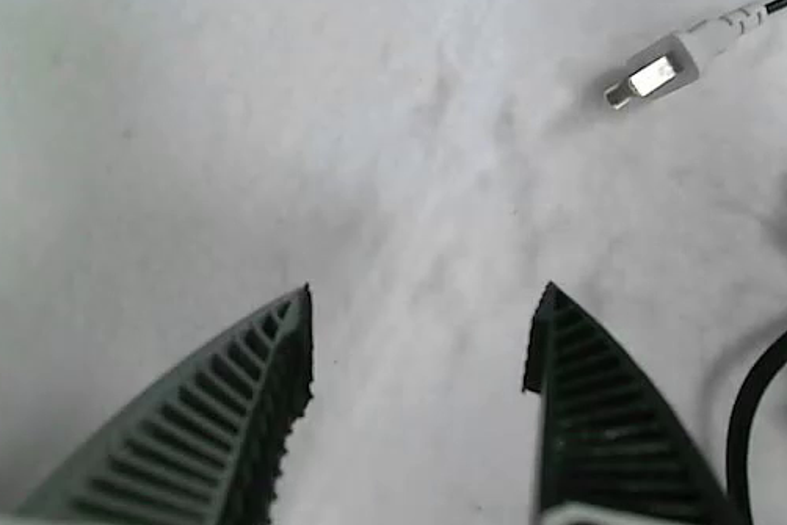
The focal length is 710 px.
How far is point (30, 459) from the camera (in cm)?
16.1
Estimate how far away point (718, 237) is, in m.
0.167
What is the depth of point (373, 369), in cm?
16.2
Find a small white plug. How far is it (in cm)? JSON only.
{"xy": [671, 61], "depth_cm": 16.6}
